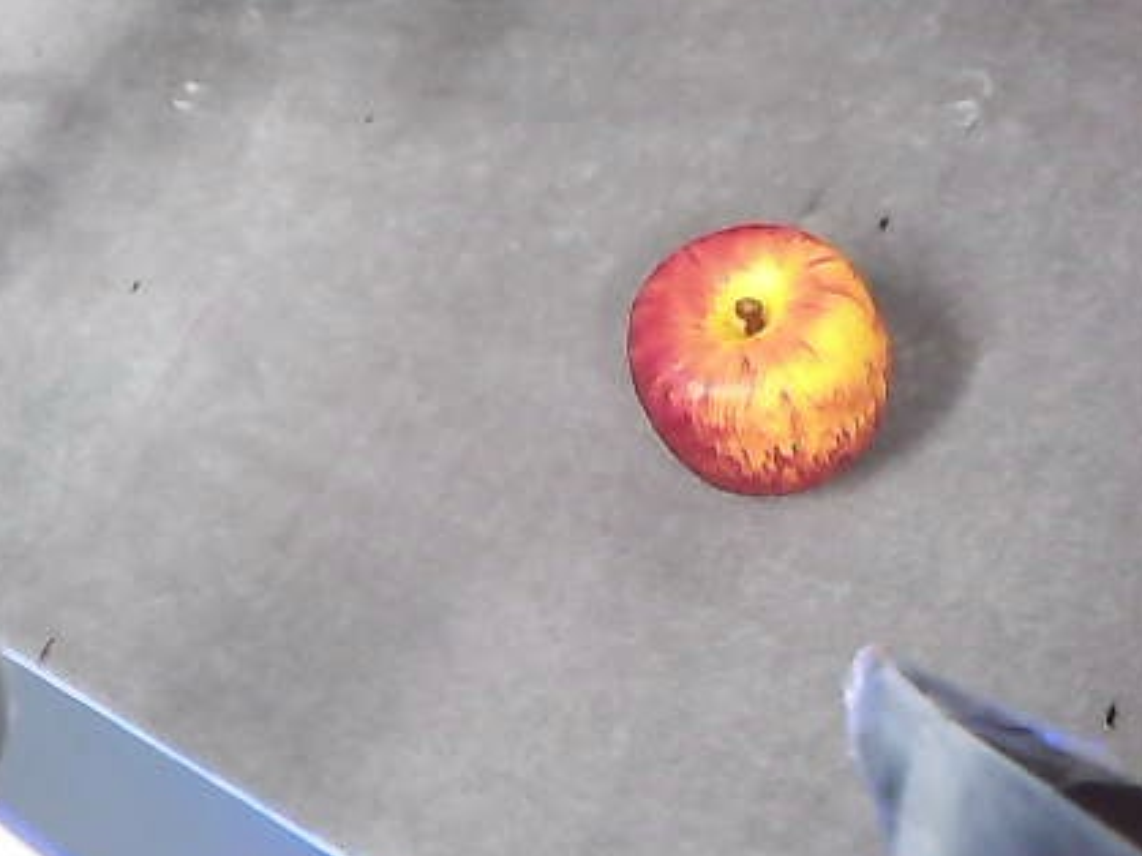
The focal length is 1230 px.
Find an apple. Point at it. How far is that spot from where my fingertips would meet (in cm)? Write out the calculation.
Where the fingertips would meet: at (437, 682), depth ≈ 13.4 cm
Apple: at (759, 355), depth ≈ 32.3 cm
Ahead = object depth - fingertip depth = 32.3 - 13.4 = 18.9 cm
Right of the fingertips ≈ 8.4 cm
Down from the fingertips ≈ -5.0 cm
Total distance = sqrt(ahead^2 + right^2 + down^2) = sqrt(18.9^2 + 8.4^2 + (-5.0)^2) = 21.3 cm
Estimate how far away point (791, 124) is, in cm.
42.7
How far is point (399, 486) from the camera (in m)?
0.428
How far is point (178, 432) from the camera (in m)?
0.478
